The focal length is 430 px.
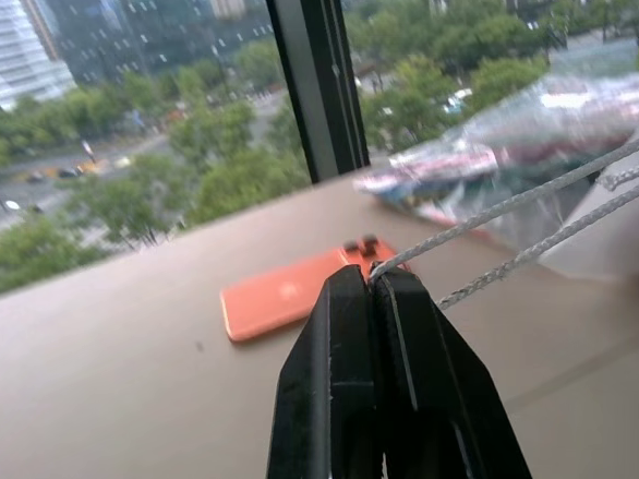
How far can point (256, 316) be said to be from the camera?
13.96 inches

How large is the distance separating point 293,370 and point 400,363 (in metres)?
0.017

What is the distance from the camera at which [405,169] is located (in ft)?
1.598

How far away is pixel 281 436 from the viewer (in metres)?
0.059

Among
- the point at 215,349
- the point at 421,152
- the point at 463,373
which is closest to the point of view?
the point at 463,373

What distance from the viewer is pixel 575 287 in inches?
11.59

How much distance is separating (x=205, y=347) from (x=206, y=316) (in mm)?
44

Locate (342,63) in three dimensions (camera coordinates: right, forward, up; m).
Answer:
(0.052, 0.961, 0.391)

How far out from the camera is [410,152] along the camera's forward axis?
1.695ft

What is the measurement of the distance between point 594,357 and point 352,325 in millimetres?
240

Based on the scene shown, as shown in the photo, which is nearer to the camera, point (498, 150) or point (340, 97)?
point (498, 150)

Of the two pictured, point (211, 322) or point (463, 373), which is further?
point (211, 322)

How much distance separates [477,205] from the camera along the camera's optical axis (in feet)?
1.323

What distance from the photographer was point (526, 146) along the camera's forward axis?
1.327 ft

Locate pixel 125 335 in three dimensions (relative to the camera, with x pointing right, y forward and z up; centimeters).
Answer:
(-17.8, 39.3, -8.8)

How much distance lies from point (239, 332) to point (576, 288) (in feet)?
0.823

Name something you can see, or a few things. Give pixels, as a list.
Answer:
- white cords (502, 271)

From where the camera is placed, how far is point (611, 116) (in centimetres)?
40.0
